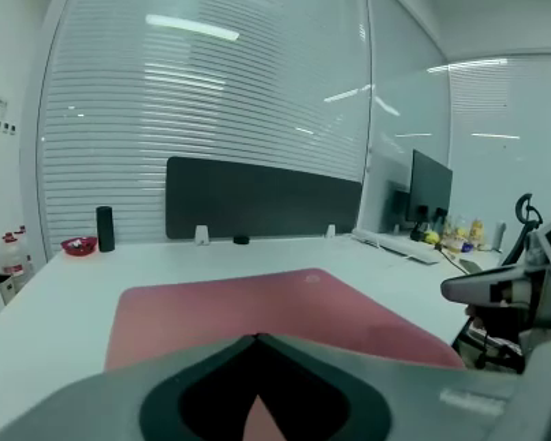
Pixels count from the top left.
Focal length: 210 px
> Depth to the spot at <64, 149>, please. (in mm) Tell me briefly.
The depth of the spot at <64, 149> is 374 millimeters.
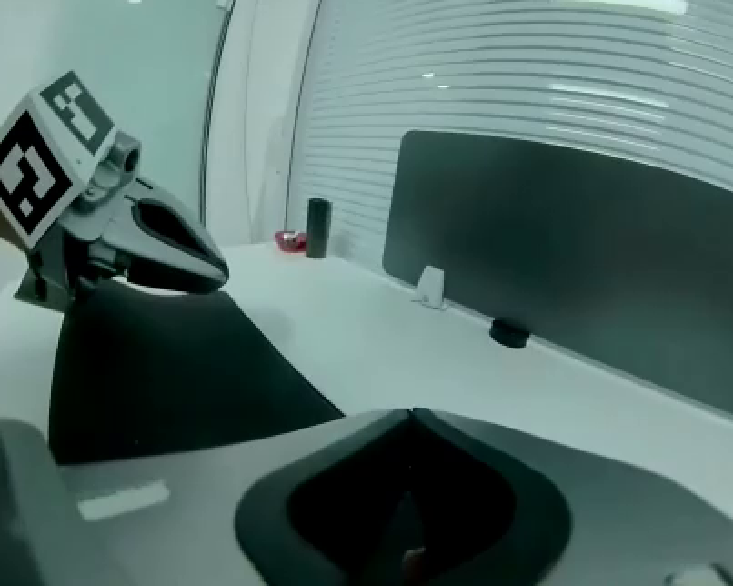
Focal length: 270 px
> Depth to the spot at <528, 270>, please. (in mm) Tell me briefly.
The depth of the spot at <528, 270> is 300 millimeters.
